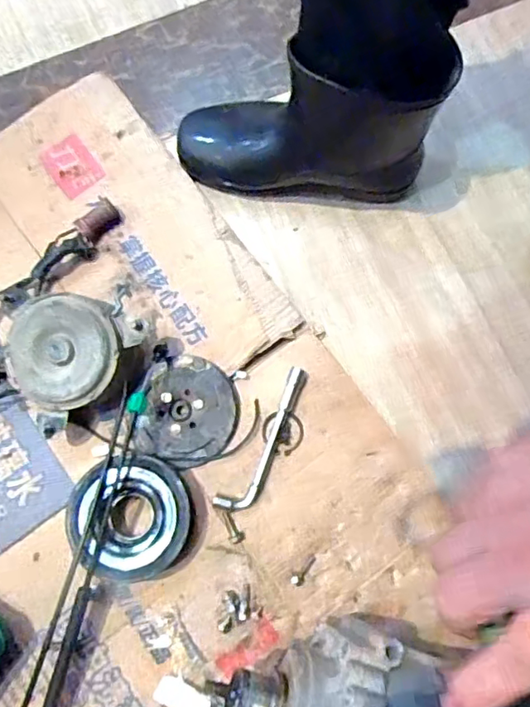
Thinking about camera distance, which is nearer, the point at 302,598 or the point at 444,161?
the point at 302,598

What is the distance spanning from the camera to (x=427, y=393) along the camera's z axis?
0.540 meters

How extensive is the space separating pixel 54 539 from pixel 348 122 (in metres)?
0.451

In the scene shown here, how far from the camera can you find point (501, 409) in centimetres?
53.7

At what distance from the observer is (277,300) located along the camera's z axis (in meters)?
0.543

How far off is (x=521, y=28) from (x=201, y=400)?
579mm

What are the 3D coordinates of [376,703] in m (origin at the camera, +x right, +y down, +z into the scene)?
(0.072, 0.226, 0.359)

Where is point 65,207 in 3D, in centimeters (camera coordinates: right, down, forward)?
(-20.6, -15.1, 57.2)

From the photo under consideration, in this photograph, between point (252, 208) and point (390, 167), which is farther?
point (252, 208)

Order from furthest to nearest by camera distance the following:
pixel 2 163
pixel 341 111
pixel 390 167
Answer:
pixel 2 163, pixel 390 167, pixel 341 111

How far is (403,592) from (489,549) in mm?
279

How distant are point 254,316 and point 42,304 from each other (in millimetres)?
191

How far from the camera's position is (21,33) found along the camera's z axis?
0.629 metres

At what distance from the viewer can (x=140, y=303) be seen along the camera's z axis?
21.70 inches

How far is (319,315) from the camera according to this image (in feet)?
1.835

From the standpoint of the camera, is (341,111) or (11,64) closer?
(341,111)

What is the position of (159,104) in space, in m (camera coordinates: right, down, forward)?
(-0.117, -0.276, 0.616)

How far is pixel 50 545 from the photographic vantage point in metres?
0.499

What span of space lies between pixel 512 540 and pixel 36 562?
0.417 m

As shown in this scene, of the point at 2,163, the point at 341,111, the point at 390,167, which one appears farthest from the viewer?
the point at 2,163

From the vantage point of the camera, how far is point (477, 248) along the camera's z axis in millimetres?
579

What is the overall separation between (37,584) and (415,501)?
34.6cm

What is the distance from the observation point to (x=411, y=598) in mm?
492
